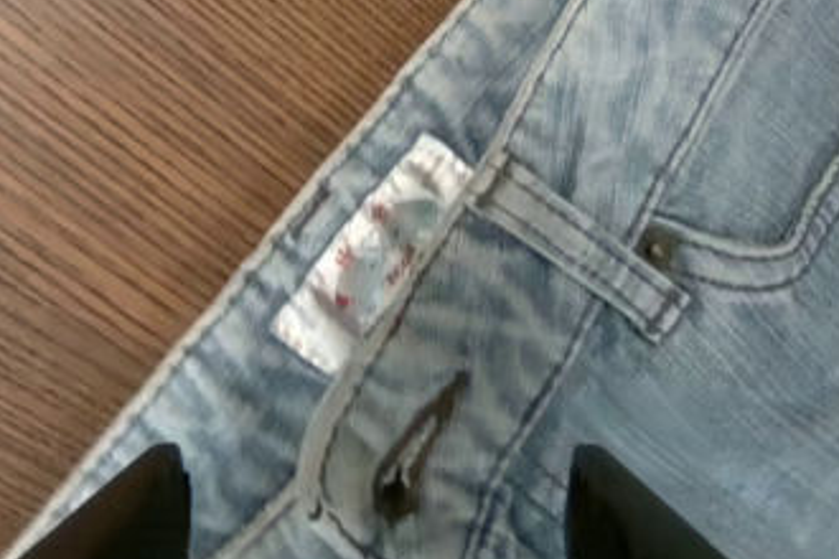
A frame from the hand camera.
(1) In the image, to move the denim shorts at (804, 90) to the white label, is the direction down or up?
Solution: down
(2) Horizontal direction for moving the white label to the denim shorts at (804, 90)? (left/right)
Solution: right
